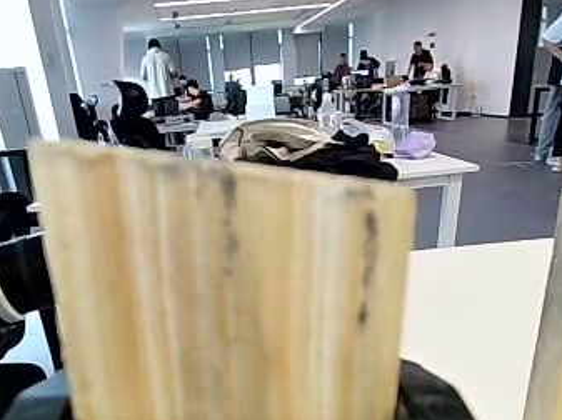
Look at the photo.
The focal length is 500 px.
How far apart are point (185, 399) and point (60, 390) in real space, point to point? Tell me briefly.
Around 0.8 inches, point to point.

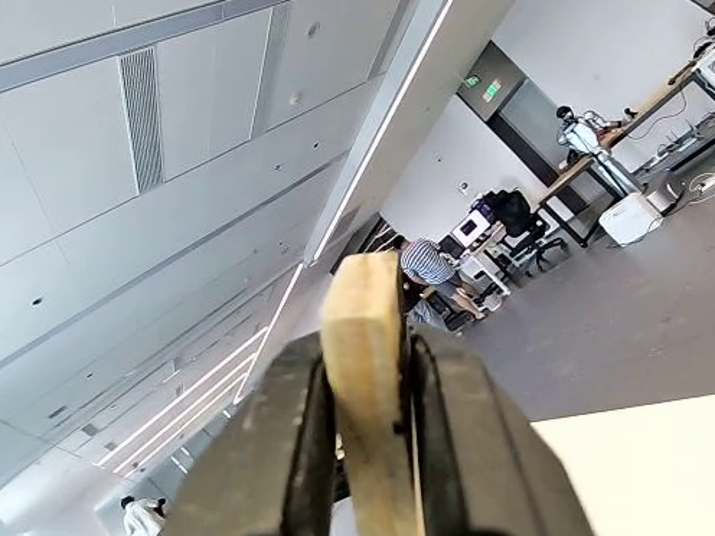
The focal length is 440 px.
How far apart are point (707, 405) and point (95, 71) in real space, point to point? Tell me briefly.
Around 92.3 inches, point to point.

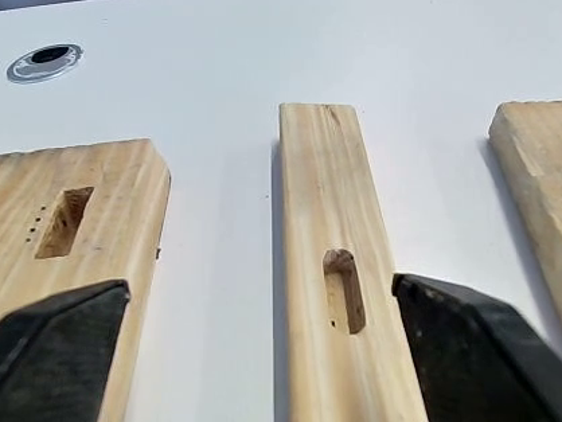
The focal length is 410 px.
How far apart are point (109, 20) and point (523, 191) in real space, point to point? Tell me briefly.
Around 12.8 inches, point to point.

